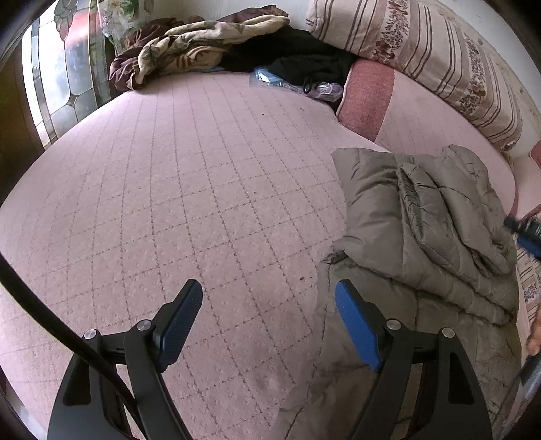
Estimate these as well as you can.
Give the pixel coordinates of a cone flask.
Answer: I can't spot any cone flask.
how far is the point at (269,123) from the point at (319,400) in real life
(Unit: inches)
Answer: About 14.9in apart.
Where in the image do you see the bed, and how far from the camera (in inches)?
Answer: (189,190), 8.5in
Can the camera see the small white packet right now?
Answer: nope
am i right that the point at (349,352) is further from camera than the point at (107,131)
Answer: nope
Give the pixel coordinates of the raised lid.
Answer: This photo doesn't show any raised lid.
